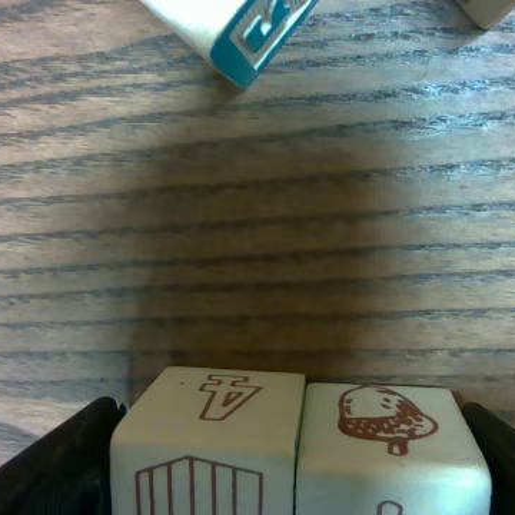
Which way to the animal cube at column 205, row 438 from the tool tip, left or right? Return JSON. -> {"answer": "left"}
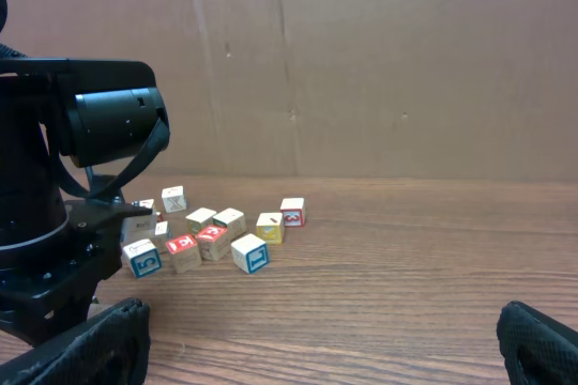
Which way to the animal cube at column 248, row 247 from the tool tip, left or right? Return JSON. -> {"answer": "left"}
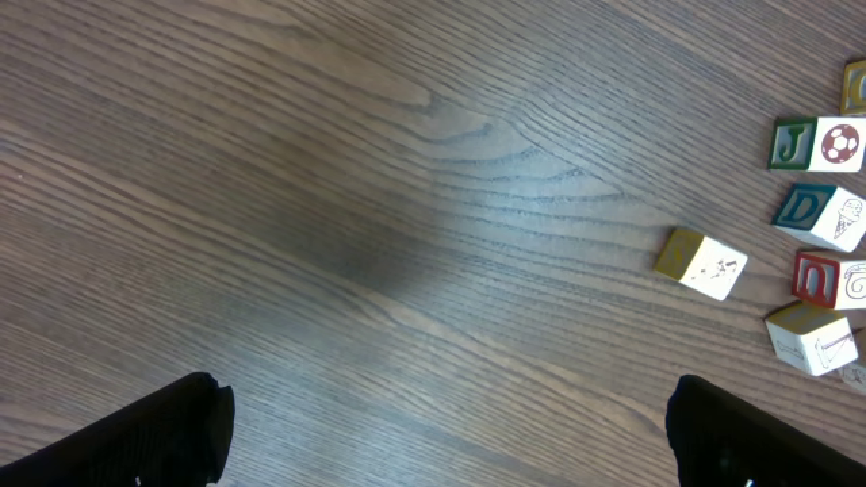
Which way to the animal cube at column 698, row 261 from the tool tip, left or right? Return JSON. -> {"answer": "right"}
